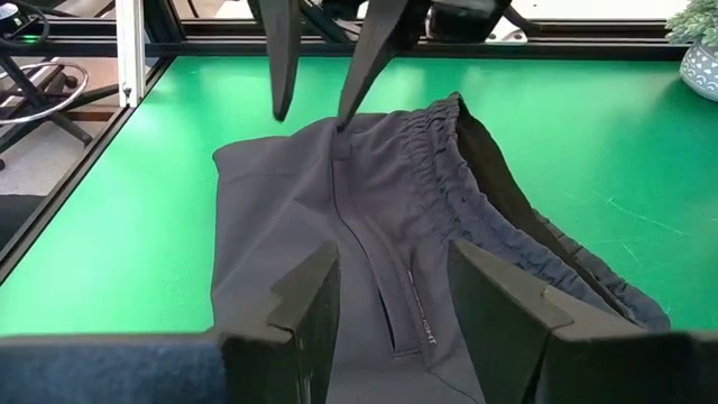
<question>In this picture, the gathered waistband at pixel [450, 184] is left of the gripper or right?</question>
<answer>right</answer>
<question>How far does the arm still need to advance before the fingertips are even with the gathered waistband at pixel [450, 184]? I need it in inches. Digits only.</question>
<answer>5.0</answer>
